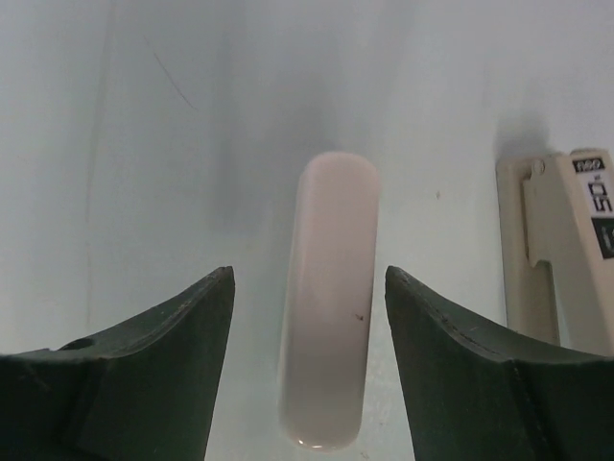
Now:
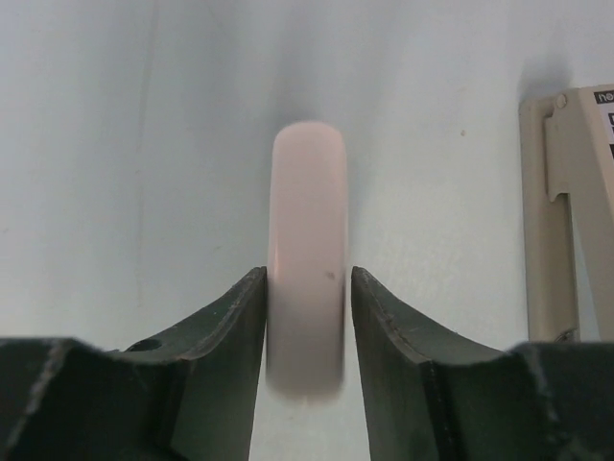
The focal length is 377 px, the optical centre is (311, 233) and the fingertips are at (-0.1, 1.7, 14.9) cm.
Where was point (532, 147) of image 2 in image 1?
[511, 209]
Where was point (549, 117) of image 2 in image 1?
[527, 179]
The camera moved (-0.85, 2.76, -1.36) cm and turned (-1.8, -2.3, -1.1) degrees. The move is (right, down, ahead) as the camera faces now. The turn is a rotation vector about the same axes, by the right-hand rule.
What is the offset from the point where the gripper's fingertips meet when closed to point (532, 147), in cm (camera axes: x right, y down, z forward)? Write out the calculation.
Same point in image 1: (511, 209)
Lens distortion: small
Without the rotation = (511, 209) rotated by (1.8, 2.3, 1.1) degrees = (532, 200)
Disparity in y = 200 − 147 = 53 px
Pixels from centre = 200 − 233 = -33 px
Depth = (focal length × move down − pixels from centre × move ahead) / disparity = (377 × 2.76 − (-33) × (-1.36)) / 53 = (1040.52 − 44.88) / 53 = 995.64 / 53 = 18.8 cm
Right of the camera ≈ 11.2 cm
Down from the camera ≈ -4.3 cm
From the fingertips = (right, down, depth) − fingertips = (11.2, -4.3, 18.8) − (-0.1, 1.7, 14.9) = (11.3, -6.0, 3.9) cm
Between the fingers? no
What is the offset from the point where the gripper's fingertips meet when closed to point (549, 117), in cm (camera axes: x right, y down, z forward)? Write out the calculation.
Same point in image 1: (527, 179)
Lens distortion: small
Without the rotation = (527, 179) rotated by (1.8, 2.3, 1.1) degrees = (550, 170)
Disparity in y = 170 − 117 = 53 px
Pixels from centre = 170 − 233 = -63 px
Depth = (focal length × move down − pixels from centre × move ahead) / disparity = (377 × 2.76 − (-63) × (-1.36)) / 53 = (1040.52 − 85.68) / 53 = 954.84 / 53 = 18.0 cm
Right of the camera = (x − centre x) × depth / focal length = (549 − 311) × 18.0 / 377 = 11.4 cm
Down from the camera = (y − centre y) × depth / focal length = (117 − 233) × 18.0 / 377 = -5.5 cm
From the fingertips = (right, down, depth) − fingertips = (11.4, -5.5, 18.0) − (-0.1, 1.7, 14.9) = (11.5, -7.2, 3.1) cm
Between the fingers? no
